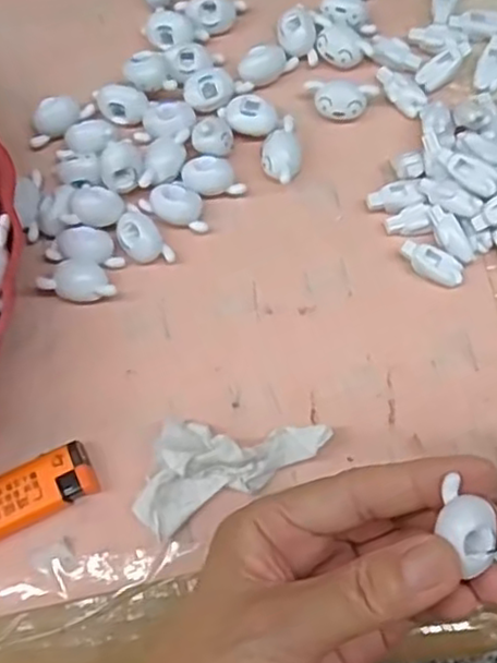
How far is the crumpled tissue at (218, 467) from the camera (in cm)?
28.6
